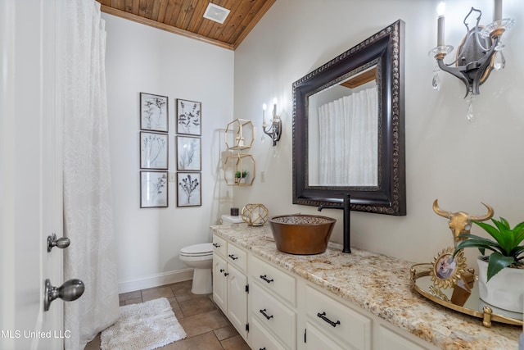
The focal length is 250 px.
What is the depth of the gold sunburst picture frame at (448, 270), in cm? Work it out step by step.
Edge pixels: (448, 247), (448, 288)
True size ≈ 14.4 cm
Size in the image = 288 - 247 = 41 px
Distance = focal length · true size / size in the image = 250 · 14.4 / 41 = 87.8 cm
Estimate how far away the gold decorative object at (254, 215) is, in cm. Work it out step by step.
Edge pixels: (240, 214), (268, 214)
True size ≈ 27.1 cm
Size in the image = 268 - 240 = 28 px
Distance = focal length · true size / size in the image = 250 · 27.1 / 28 = 242.0 cm
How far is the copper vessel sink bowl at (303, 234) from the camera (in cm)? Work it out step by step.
Edge pixels: (269, 221), (335, 224)
True size ≈ 36.4 cm
Size in the image = √((335 - 269)² + (224 - 221)²) = 66 px
Distance = focal length · true size / size in the image = 250 · 36.4 / 66 = 137.9 cm
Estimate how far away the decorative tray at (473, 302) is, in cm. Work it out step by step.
Edge pixels: (410, 268), (522, 320)
True size ≈ 40.0 cm
Size in the image = √((522 - 410)² + (320 - 268)²) = 123 px
Distance = focal length · true size / size in the image = 250 · 40.0 / 123 = 81.3 cm
